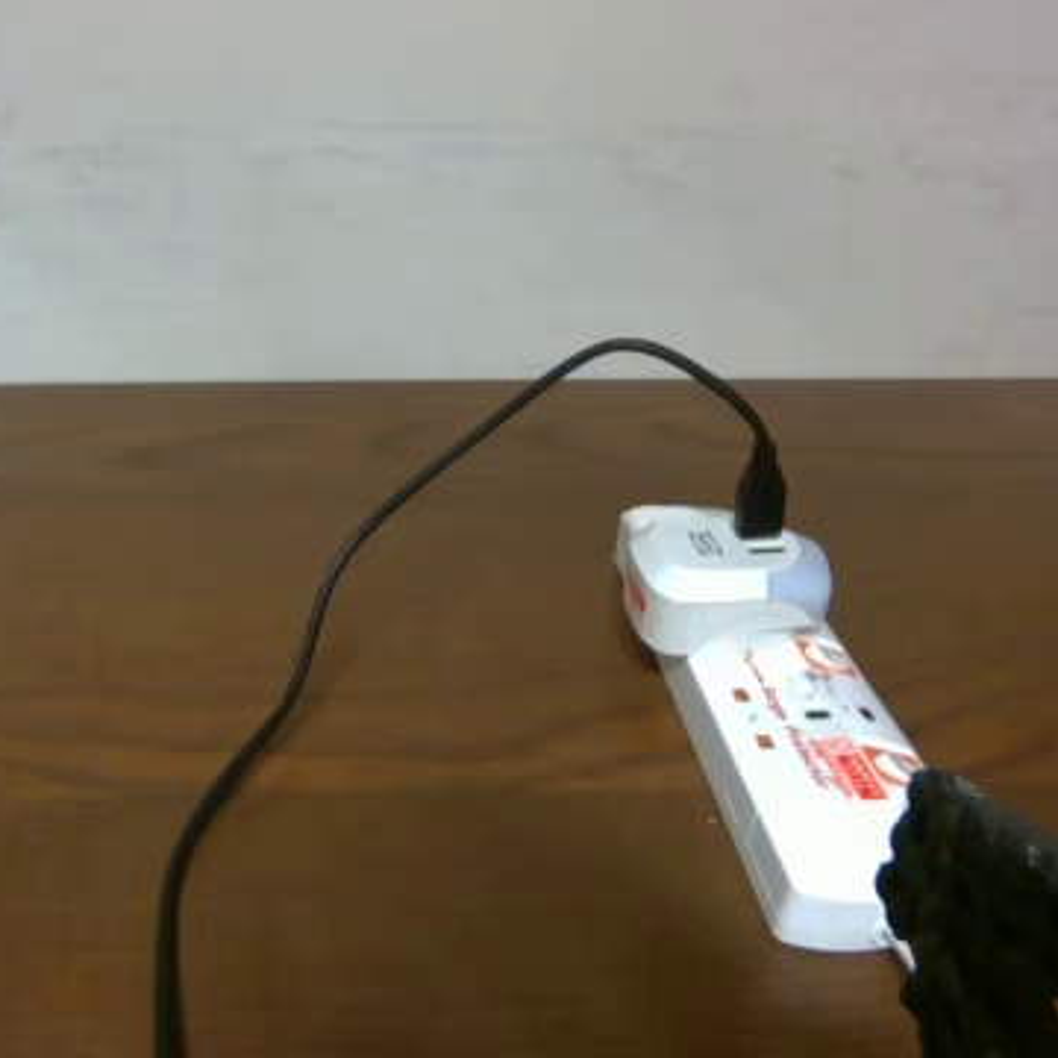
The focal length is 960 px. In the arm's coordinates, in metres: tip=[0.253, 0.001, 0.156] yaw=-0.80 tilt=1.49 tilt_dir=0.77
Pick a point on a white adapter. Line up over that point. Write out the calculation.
White adapter: at (800, 745)
Spot straight below the gripper: below the picture
Error right in the picture ~ 0.126 m
Error up in the picture ~ 0.165 m
Picture right, in the arm's axes = (cos(yaw), sin(yaw)) = (cos(-0.80), sin(-0.80)) = (0.697, -0.717)
Picture up, in the arm's axes = (-sin(yaw), cos(yaw)) = (0.717, 0.697)
Move = error right * picture right + error up * picture up = 0.126 * (0.697, -0.717) + 0.165 * (0.717, 0.697) = (0.206, 0.025) m
Target = tip + move = (0.253, 0.001) + (0.206, 0.025) = (0.459, 0.026) m
Distance to move = sqrt(0.206**2 + 0.025**2) = 0.208 m
Lined up before the move (within 0.02 m)? 0.208 >= 0.02, so no
